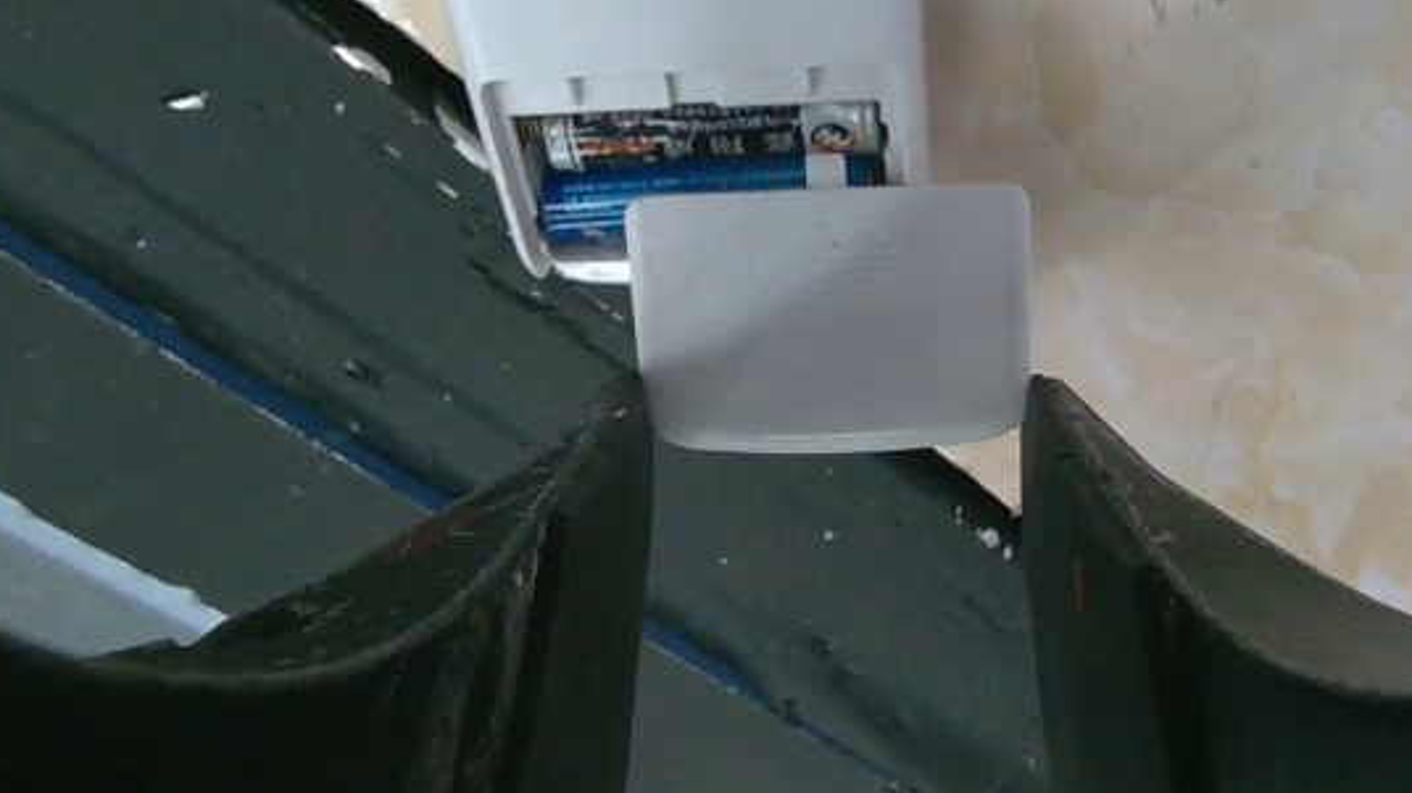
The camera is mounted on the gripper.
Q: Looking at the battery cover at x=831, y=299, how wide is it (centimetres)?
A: 3.3 cm
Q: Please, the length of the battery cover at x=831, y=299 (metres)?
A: 0.047 m
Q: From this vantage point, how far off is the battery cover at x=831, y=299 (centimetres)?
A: 13.7 cm
